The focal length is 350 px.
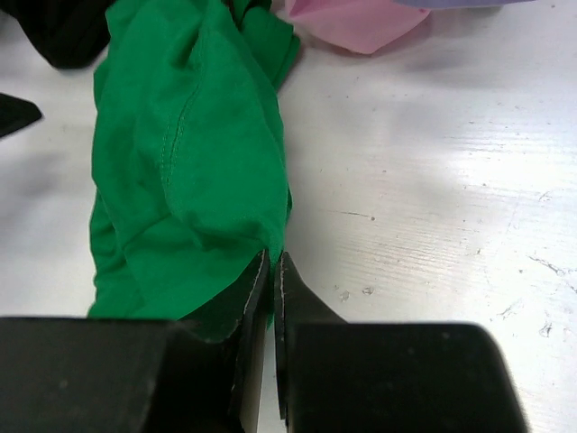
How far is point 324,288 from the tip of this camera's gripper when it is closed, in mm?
94

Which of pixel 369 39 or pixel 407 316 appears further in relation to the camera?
pixel 369 39

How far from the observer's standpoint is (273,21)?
0.273m

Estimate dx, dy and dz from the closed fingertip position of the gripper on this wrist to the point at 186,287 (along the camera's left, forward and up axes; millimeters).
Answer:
(57, 68, -24)

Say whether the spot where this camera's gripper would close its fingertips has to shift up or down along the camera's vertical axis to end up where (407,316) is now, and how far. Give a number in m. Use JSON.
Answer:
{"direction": "down", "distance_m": 0.041}

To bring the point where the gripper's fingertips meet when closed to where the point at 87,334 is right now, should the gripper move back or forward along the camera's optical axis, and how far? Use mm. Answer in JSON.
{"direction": "back", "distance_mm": 116}

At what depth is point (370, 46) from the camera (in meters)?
0.259

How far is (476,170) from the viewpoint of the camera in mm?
227

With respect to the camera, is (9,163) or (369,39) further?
(9,163)

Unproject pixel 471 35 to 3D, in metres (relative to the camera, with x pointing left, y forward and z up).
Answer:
(-0.132, 0.253, 0.135)

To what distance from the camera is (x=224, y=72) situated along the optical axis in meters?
0.197

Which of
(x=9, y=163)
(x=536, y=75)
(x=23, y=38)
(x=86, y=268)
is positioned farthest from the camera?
(x=23, y=38)

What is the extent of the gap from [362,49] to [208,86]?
13.0cm

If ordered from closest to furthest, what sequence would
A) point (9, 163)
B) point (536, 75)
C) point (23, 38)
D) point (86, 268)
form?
1. point (536, 75)
2. point (86, 268)
3. point (9, 163)
4. point (23, 38)

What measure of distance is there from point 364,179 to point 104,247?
0.684 ft

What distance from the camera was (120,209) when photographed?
0.245 m

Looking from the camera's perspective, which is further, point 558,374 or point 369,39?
point 369,39

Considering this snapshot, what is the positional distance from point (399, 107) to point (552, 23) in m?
0.113

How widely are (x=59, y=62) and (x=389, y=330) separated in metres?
0.443

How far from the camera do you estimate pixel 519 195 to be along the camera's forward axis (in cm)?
21.6

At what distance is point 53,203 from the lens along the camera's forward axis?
0.325 meters

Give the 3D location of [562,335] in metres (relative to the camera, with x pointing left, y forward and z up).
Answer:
(-0.149, 0.191, -0.062)

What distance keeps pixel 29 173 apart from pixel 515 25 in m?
0.437

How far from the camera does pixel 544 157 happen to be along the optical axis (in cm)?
21.8

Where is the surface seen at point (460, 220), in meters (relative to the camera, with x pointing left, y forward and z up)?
(-0.108, 0.222, 0.001)

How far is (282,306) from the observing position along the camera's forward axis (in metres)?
0.090

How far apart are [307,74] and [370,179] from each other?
0.106 meters
